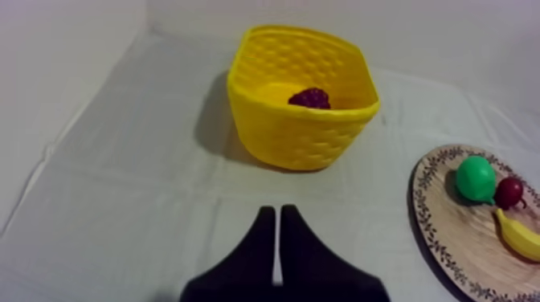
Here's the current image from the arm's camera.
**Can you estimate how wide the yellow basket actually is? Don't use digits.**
eighteen centimetres

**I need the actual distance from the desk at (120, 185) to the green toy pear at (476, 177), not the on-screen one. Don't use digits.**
fifty centimetres

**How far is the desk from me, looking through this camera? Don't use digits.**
thirty-seven centimetres

